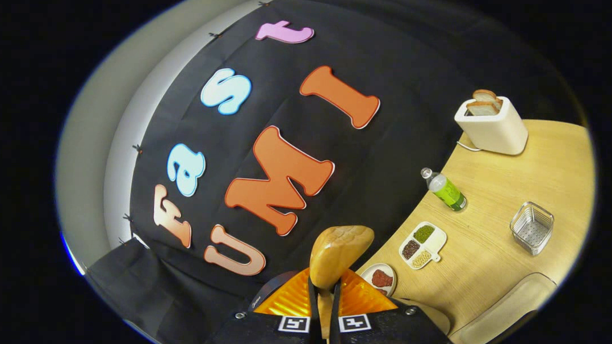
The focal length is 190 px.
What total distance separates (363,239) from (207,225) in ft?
2.702

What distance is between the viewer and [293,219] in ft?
2.200

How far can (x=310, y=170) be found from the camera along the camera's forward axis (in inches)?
25.27

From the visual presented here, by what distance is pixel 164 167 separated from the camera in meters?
0.705

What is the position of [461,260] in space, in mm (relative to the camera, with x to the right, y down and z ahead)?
(406, 257, 290)

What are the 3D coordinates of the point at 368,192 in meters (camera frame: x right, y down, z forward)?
(0.232, 0.083, 0.641)

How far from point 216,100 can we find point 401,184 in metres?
0.833

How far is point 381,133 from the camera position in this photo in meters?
0.605

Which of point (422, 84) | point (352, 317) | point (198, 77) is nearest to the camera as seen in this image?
point (352, 317)

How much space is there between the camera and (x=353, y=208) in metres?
0.653

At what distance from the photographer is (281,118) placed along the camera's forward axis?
24.61 inches

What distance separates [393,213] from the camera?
2.108 feet

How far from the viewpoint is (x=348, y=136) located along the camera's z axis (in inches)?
24.31

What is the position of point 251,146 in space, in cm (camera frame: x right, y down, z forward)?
(-20.2, -11.0, 64.5)

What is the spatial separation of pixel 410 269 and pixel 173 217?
107.9 cm

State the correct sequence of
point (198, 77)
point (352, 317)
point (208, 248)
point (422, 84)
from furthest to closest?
1. point (208, 248)
2. point (198, 77)
3. point (422, 84)
4. point (352, 317)

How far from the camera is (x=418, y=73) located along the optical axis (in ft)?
1.784

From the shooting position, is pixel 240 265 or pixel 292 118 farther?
pixel 240 265

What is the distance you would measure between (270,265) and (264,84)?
34.21 inches

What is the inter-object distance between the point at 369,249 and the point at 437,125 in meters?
0.661

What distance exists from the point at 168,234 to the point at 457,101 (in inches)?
64.74

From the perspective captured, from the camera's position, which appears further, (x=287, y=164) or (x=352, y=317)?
(x=287, y=164)

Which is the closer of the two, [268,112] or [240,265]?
[268,112]
